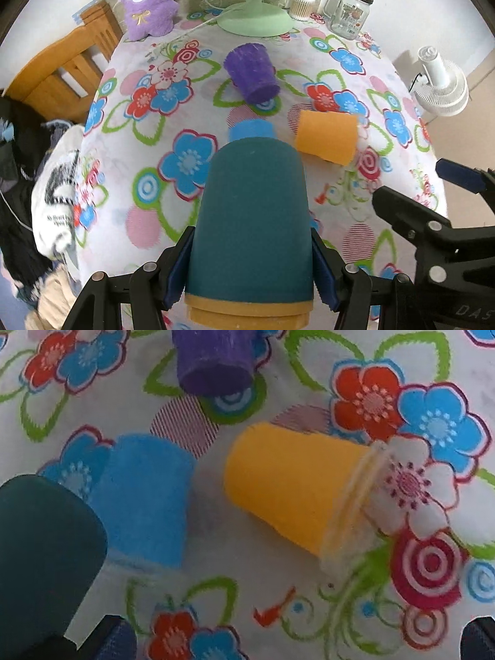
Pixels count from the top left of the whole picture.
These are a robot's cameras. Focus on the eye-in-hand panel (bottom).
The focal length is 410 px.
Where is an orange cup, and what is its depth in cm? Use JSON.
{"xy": [295, 491], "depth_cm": 20.9}
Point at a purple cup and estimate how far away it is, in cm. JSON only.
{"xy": [215, 338], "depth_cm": 25.1}
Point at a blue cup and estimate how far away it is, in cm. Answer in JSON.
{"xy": [148, 504], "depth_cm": 22.1}
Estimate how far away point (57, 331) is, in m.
0.343
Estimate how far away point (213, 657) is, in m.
0.242
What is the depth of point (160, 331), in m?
0.327
